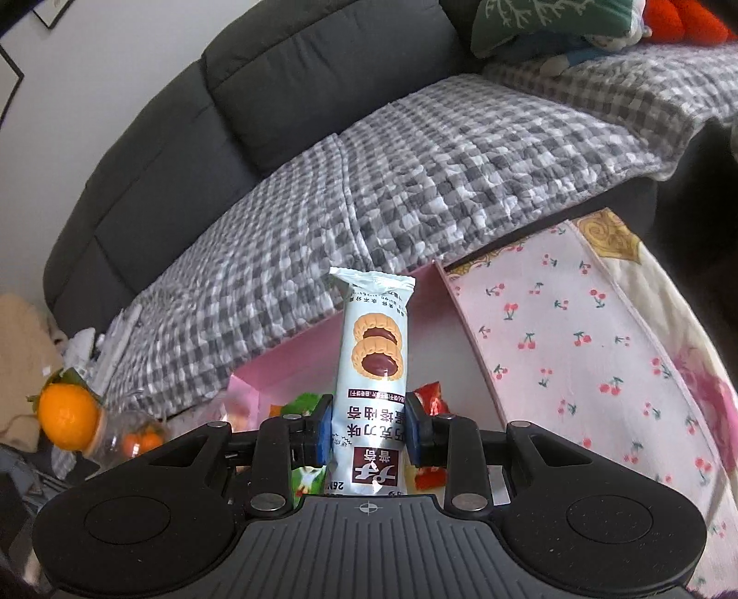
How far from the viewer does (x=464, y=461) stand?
0.070m

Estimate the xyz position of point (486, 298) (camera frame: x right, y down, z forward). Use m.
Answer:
(0.102, -0.018, 0.290)

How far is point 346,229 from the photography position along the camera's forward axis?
35.1 cm

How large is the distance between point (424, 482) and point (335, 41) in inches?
30.10

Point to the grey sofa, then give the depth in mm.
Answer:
(276, 78), 590 mm

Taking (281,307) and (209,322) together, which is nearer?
(281,307)

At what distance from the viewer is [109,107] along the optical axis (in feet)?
2.323

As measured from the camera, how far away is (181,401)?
41.9 centimetres

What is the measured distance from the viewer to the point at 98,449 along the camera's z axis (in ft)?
1.111

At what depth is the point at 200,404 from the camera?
1.383 feet

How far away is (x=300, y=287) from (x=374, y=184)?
0.153m

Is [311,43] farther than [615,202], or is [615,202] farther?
[311,43]

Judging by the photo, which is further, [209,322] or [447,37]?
[447,37]

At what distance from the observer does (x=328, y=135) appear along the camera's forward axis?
2.140 feet

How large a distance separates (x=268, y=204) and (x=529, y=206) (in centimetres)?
46.2

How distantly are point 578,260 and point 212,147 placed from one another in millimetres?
808

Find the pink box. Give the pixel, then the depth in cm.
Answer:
(295,363), 35.2 cm

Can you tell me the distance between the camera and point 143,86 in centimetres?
69.6

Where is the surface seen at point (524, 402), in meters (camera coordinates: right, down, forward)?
(0.108, 0.058, 0.218)
